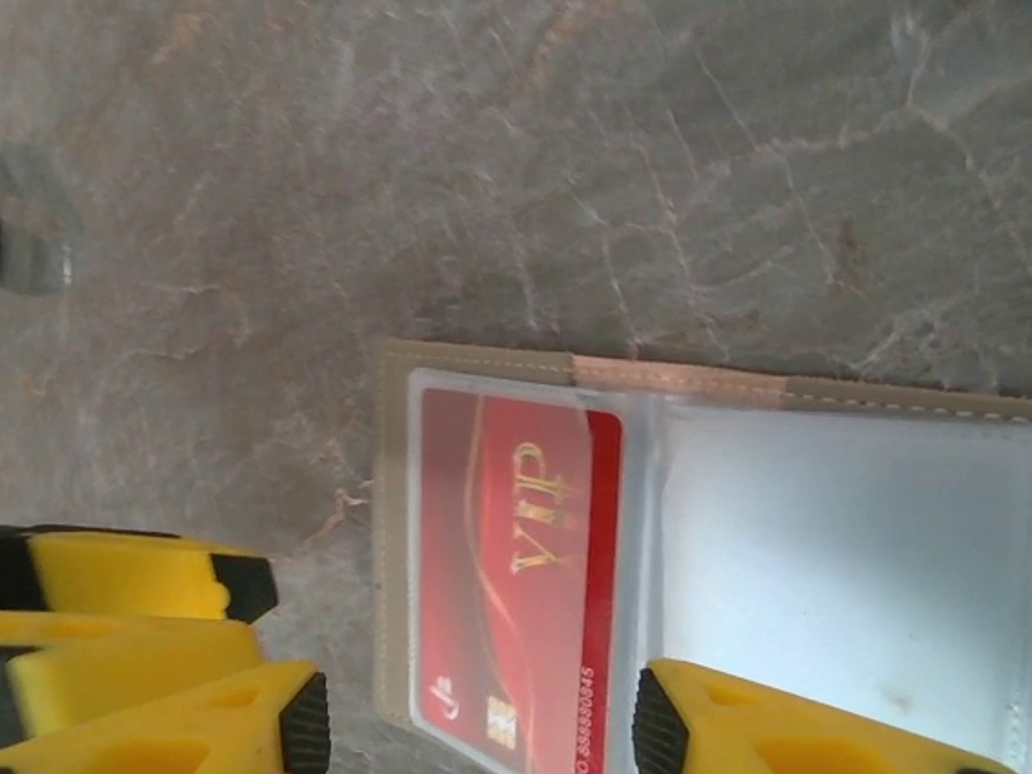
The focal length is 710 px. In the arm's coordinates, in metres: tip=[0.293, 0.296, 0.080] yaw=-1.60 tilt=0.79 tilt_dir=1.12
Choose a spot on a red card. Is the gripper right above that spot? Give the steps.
Red card: pixel (517, 476)
Spot straight below the gripper: (669, 584)
Offset right in the picture ≈ -0.035 m
Offset up in the picture ≈ 0.015 m
Picture right, in the arm's axes = (cos(yaw), sin(yaw)) = (cos(-1.60), sin(-1.60)) = (-0.029, -1.000)
Picture up, in the arm's axes = (-sin(yaw), cos(yaw)) = (1.000, -0.029)
Move = offset right × picture right + offset up × picture up = -0.035 × (-0.029, -1.000) + 0.015 × (1.000, -0.029) = (0.016, 0.035) m
Target = tip + move = (0.293, 0.296) + (0.016, 0.035) = (0.309, 0.331) m
Distance to move = √(0.016² + 0.035²) = 0.038 m
Lined up (within 0.02 m)? 0.038 ≥ 0.02, so no
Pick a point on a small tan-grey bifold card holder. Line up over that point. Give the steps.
Small tan-grey bifold card holder: pixel (838, 543)
Spot straight below the gripper: (669, 584)
Offset right in the picture ≈ 0.028 m
Offset up in the picture ≈ 0.014 m
Picture right, in the arm's axes = (cos(yaw), sin(yaw)) = (cos(-1.60), sin(-1.60)) = (-0.029, -1.000)
Picture up, in the arm's axes = (-sin(yaw), cos(yaw)) = (1.000, -0.029)
Move = offset right × picture right + offset up × picture up = 0.028 × (-0.029, -1.000) + 0.014 × (1.000, -0.029) = (0.013, -0.028) m
Target = tip + move = (0.293, 0.296) + (0.013, -0.028) = (0.306, 0.268) m
Distance to move = √(0.013² + (-0.028)²) = 0.031 m
Lined up before the move (within 0.02 m)? 0.031 ≥ 0.02, so no
